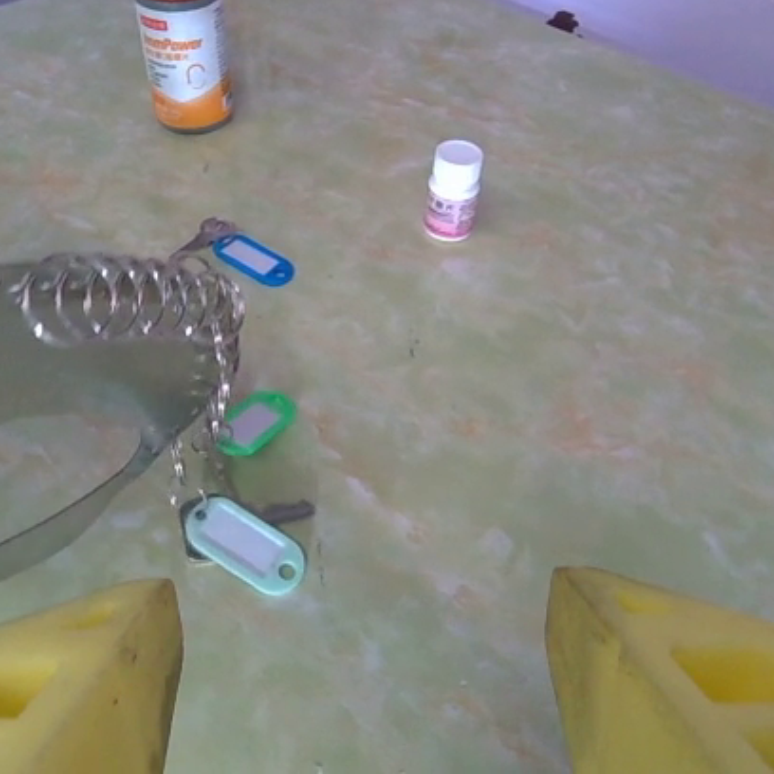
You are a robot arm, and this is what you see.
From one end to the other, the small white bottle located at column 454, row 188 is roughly 6 cm.
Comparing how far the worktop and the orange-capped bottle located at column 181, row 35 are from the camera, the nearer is the worktop.
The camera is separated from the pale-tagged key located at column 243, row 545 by 27 cm.
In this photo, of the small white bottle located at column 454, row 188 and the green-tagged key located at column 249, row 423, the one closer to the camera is the green-tagged key.
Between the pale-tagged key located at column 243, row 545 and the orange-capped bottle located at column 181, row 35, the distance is 31 cm.
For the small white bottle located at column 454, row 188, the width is 3 cm.
